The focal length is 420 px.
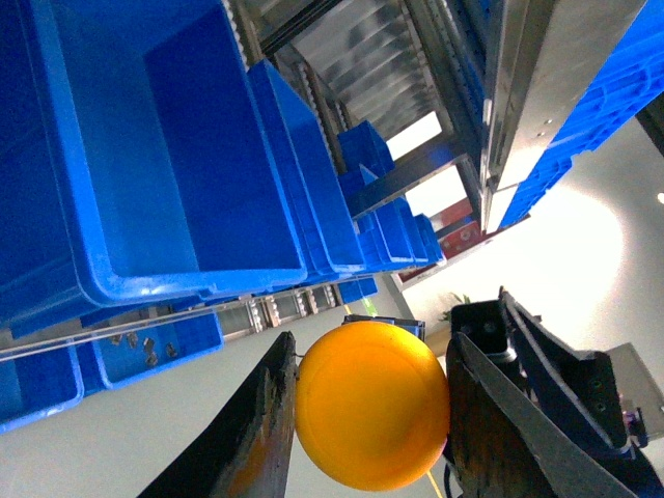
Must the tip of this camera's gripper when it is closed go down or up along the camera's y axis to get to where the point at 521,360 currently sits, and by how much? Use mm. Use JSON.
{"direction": "down", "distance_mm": 42}

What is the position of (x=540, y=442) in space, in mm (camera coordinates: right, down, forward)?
(33, 30, 65)

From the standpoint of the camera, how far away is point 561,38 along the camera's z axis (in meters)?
0.29

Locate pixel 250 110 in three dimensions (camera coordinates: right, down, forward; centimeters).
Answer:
(-11.8, -21.0, 60.8)

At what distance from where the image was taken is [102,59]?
588 mm

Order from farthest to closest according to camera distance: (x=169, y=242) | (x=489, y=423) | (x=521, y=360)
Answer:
1. (x=169, y=242)
2. (x=521, y=360)
3. (x=489, y=423)

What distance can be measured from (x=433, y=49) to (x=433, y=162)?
0.850 feet

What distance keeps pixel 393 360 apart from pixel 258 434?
3.5 centimetres

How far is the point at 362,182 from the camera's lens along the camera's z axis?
109.5cm

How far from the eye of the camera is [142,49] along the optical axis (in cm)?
66.1

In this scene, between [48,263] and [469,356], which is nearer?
[469,356]

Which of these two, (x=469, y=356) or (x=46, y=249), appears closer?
(x=469, y=356)

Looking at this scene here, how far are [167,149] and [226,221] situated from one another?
6.35 inches

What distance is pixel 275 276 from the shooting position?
1.645ft

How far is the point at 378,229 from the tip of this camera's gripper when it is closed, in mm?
1037

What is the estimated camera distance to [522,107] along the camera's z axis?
417 millimetres

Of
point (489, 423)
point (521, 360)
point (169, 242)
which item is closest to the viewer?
point (489, 423)

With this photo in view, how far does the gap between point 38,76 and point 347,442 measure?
1.079 feet

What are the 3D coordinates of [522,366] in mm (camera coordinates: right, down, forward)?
(112, 67, 241)

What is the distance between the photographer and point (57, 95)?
0.940ft

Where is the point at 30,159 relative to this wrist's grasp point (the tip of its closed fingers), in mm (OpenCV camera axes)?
(-225, -89, 194)

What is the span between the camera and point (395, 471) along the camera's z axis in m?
0.09

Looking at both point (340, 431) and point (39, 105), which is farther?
point (39, 105)

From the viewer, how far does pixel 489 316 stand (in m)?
0.28

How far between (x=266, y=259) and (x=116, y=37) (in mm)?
408

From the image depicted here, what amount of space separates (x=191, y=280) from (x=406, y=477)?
300mm

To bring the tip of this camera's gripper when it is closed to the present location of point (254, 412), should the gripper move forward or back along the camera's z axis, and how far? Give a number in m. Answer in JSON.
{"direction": "back", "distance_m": 0.030}
